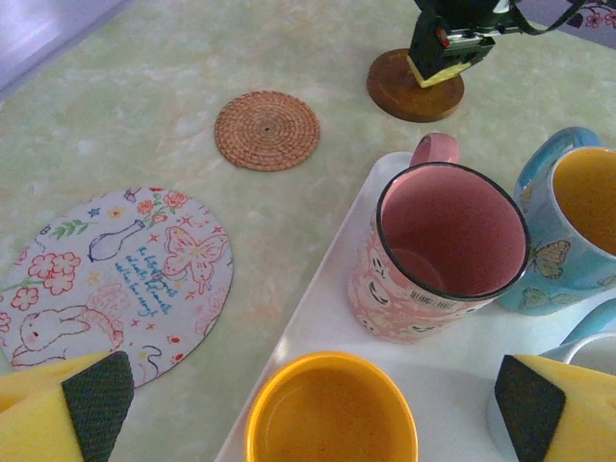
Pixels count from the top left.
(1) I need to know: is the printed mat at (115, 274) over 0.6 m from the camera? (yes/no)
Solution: No
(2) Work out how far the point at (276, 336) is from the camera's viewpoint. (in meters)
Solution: Around 0.294 m
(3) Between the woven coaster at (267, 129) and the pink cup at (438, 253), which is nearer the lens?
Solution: The pink cup
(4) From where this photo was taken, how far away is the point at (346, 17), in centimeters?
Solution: Around 49.1 cm
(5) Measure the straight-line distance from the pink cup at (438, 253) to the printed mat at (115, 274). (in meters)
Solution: Around 0.261 m
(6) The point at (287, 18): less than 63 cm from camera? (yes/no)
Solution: Yes
